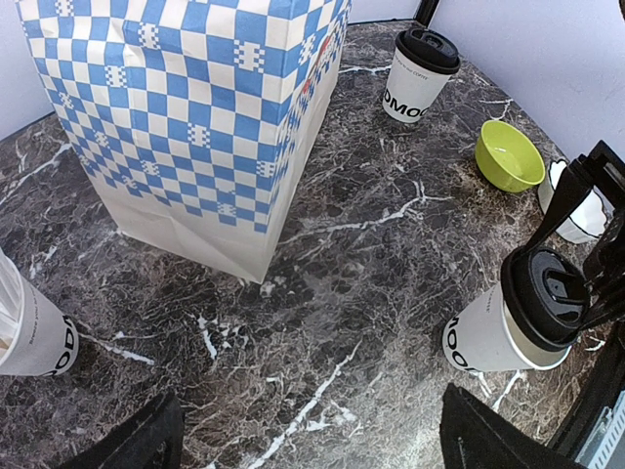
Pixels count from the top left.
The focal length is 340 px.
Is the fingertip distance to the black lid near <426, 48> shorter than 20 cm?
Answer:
No
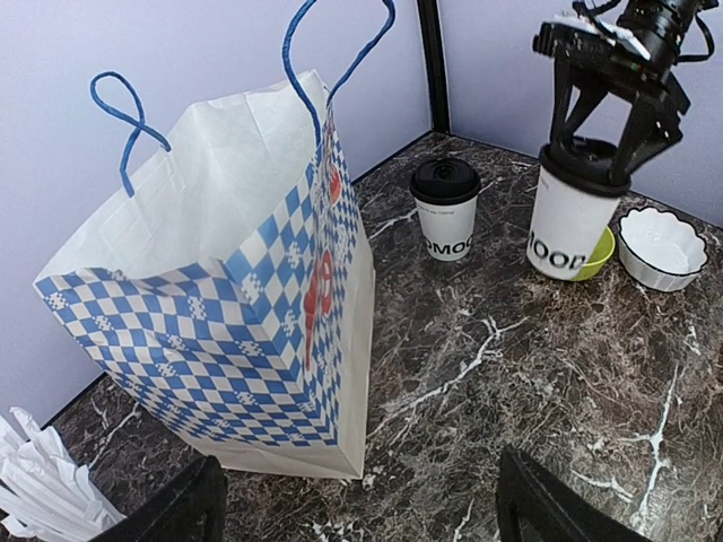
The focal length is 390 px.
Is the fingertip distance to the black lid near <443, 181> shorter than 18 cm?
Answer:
No
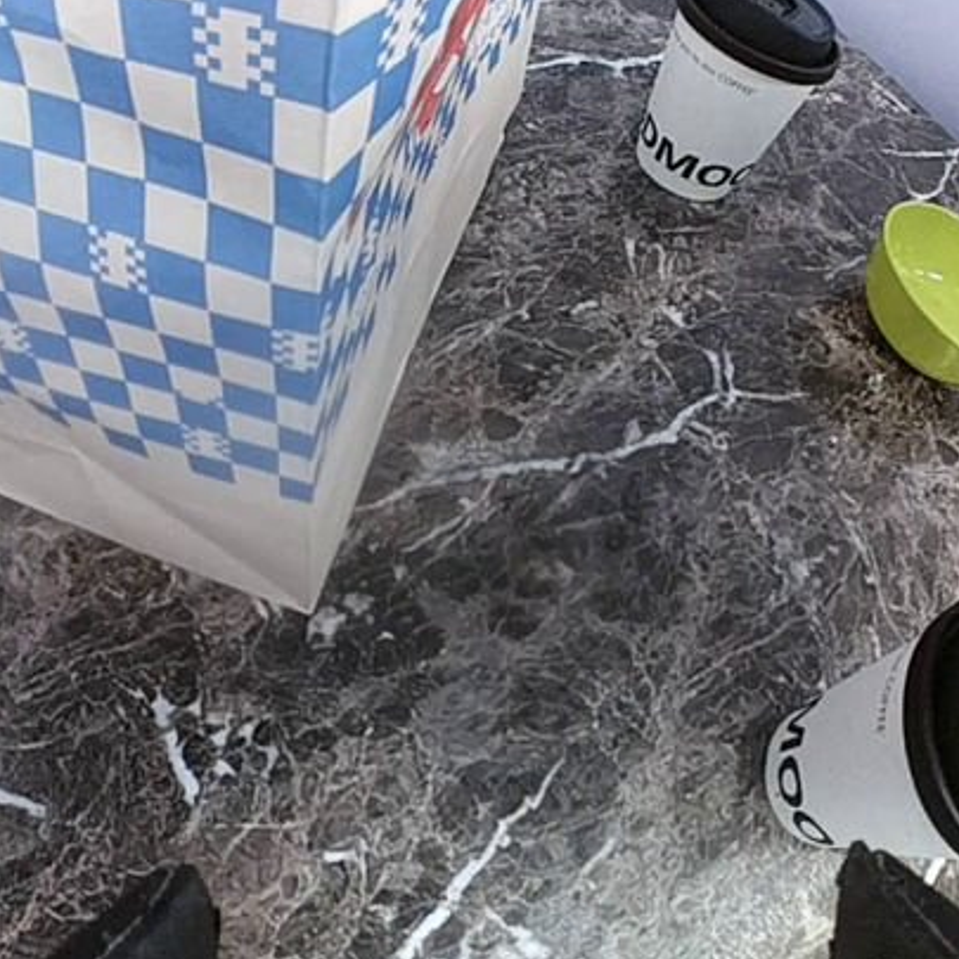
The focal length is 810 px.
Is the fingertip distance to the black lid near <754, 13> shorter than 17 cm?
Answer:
No
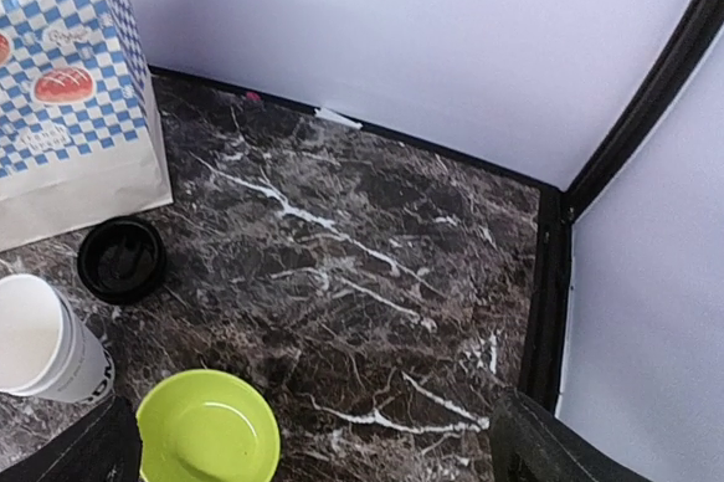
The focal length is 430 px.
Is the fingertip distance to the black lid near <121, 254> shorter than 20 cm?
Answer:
No
